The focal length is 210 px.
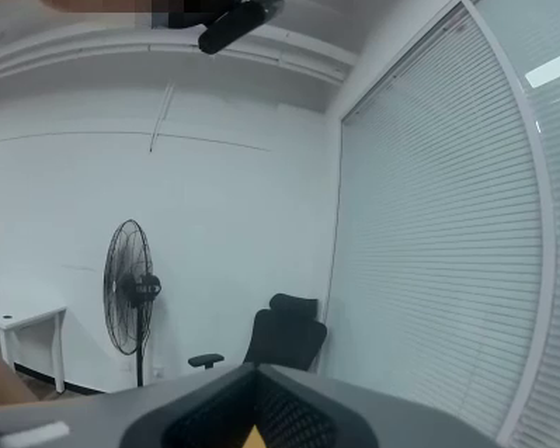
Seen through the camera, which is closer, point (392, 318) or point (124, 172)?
point (392, 318)

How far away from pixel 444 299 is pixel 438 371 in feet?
0.791

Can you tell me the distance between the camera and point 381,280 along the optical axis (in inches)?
36.29

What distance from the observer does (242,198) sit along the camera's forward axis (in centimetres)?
156.0

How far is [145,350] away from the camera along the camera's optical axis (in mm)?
1190

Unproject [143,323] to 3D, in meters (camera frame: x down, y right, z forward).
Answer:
(0.592, -0.834, 1.041)

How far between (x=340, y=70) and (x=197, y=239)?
65.41 inches

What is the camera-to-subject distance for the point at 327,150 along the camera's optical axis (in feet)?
5.561

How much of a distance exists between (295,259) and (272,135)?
3.298ft

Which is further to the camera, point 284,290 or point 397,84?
point 284,290

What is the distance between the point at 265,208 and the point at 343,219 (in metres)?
0.567

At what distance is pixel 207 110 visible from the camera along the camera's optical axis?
1609mm

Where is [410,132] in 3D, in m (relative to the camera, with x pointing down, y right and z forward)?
(-0.428, 0.593, 0.889)

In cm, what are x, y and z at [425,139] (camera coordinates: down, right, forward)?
(-36.6, 60.7, 80.0)

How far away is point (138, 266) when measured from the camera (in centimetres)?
116.2

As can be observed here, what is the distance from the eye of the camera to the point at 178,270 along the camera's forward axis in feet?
4.483

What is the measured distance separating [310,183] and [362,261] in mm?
841

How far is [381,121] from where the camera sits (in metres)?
1.111

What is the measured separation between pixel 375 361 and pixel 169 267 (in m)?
1.388

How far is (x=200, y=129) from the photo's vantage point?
5.145 ft

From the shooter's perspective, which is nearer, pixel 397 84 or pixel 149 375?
pixel 397 84

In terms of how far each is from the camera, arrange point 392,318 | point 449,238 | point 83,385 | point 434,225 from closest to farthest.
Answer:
point 449,238 → point 434,225 → point 392,318 → point 83,385

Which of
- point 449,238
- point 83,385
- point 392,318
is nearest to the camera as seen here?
point 449,238
